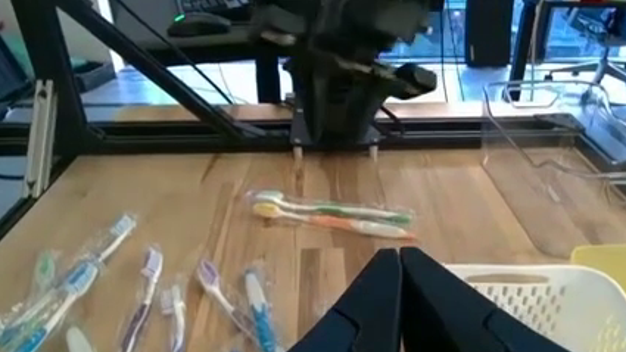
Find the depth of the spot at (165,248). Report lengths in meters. 0.505 meters
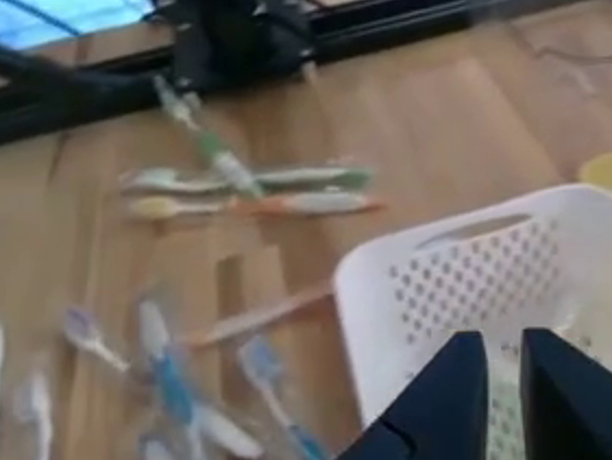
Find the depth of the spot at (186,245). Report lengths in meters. 0.518 meters
